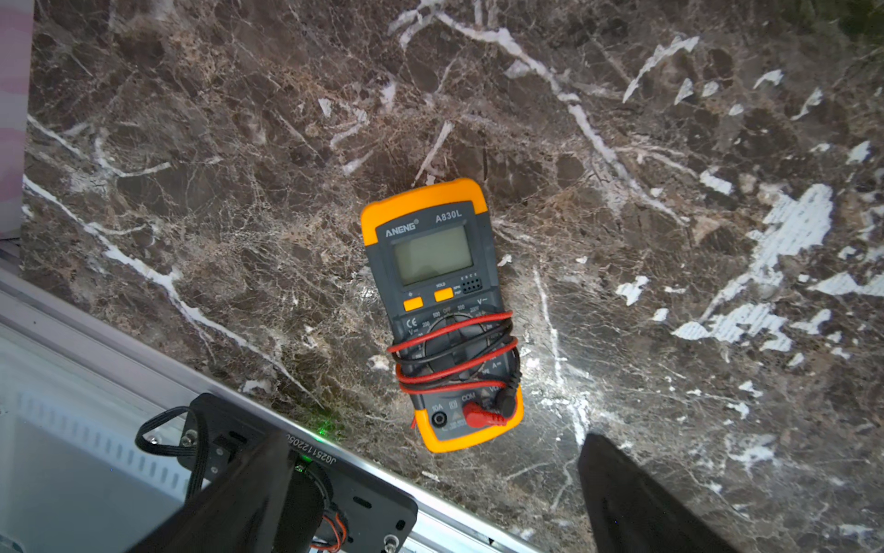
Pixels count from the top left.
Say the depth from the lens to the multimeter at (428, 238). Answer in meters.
0.167 meters.

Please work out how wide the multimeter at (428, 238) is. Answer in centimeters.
6.2 centimeters.

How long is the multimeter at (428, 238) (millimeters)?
141 millimeters.

